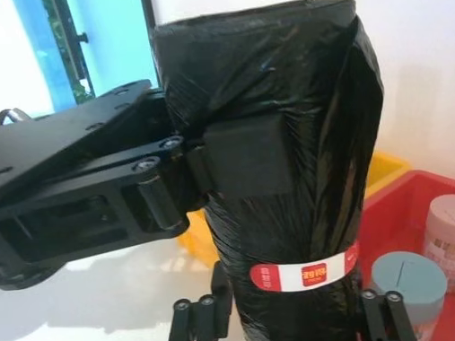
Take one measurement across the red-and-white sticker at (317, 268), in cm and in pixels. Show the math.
True span ≈ 3.6 cm
Opposite edges: (254, 283), (356, 260)
Span in pixels = sqrt((356 - 254)^2 + (283 - 260)^2) = 105 px
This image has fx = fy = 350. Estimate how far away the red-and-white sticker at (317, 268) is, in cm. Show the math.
Distance from the camera = focal length * true span / span in pixels = 350 * 3.6 / 105 = 12.0 cm
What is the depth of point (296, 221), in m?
0.10
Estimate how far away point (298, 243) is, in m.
0.10
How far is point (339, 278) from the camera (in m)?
0.12
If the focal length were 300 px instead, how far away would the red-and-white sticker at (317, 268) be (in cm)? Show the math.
Distance from the camera = focal length * true span / span in pixels = 300 * 3.6 / 105 = 10.3 cm
